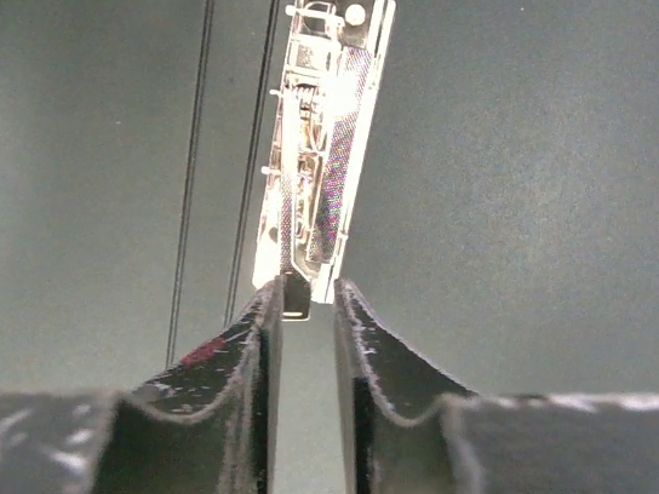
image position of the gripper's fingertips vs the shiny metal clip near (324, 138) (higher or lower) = Lower.
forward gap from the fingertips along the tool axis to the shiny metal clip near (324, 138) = 4 centimeters.
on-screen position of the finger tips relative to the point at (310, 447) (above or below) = Above.
